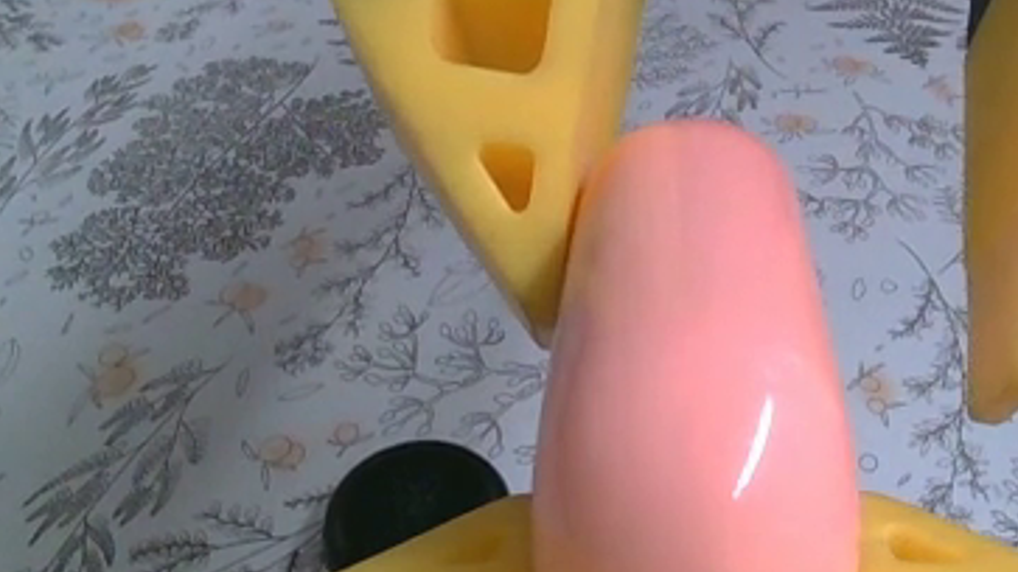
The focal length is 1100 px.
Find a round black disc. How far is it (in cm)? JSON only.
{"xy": [410, 506], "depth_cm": 28.2}
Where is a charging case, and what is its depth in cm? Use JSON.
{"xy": [691, 464], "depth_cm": 6.3}
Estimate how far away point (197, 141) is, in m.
0.433
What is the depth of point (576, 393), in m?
0.069
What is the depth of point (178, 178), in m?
0.414
